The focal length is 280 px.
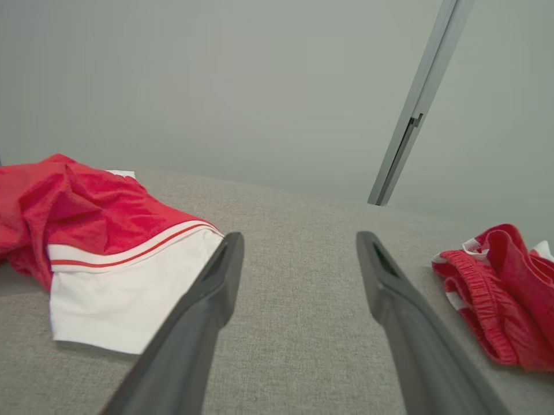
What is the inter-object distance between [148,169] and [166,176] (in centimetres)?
3.9

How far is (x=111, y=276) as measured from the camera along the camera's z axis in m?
0.224

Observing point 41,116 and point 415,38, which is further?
point 41,116

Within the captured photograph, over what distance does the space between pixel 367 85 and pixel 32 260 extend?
2.138 feet

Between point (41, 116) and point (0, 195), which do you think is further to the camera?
point (41, 116)

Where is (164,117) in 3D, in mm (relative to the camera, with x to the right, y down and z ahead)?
(-251, -201, 674)

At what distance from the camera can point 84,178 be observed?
26.5 centimetres

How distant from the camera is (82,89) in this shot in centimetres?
64.7

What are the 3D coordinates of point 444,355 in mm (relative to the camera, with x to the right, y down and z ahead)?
(35, 31, 54)

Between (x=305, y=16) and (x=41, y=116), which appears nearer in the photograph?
(x=305, y=16)

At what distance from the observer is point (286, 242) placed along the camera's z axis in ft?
1.026

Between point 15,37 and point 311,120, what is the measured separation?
0.621 metres

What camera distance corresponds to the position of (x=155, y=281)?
0.735ft

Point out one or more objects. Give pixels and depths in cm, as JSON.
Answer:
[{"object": "garment", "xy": [514, 311], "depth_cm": 20.1}]

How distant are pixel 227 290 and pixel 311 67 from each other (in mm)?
638

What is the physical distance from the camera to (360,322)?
0.751 ft

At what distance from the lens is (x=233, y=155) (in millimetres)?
716

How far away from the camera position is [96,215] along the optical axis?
0.783 ft
